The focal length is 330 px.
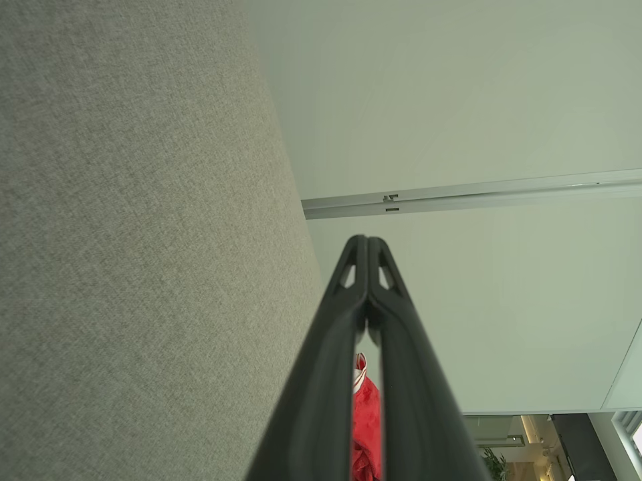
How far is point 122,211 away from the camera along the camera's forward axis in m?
0.166

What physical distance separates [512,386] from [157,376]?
4.080ft

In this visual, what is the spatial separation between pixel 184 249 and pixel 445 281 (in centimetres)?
82.5

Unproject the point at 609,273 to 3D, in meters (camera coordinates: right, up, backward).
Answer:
(0.786, -0.092, -0.801)

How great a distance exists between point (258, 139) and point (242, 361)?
7.62 inches

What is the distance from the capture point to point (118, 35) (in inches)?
6.49

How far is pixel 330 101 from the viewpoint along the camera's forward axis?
2.262ft

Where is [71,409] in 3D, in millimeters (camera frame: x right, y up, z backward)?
(-104, -71, -143)

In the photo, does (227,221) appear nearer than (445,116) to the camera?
Yes

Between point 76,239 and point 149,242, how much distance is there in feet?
0.124

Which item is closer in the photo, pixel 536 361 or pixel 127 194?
pixel 127 194

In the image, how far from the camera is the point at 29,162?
5.08 inches

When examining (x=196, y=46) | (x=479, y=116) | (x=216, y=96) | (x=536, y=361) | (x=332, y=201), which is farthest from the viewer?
(x=536, y=361)

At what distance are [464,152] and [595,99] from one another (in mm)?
287

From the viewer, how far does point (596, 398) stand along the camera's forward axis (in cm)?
105.7

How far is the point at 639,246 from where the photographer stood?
2.452ft

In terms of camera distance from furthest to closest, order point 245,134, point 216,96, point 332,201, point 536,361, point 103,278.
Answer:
point 536,361 → point 332,201 → point 245,134 → point 216,96 → point 103,278

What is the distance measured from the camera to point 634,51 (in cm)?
54.9

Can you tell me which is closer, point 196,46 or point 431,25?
point 196,46

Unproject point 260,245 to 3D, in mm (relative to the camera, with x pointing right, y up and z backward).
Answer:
(-53, -4, -298)

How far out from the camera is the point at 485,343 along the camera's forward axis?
989mm

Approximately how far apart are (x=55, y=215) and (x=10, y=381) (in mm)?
63

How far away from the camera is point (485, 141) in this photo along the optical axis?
68.5 centimetres
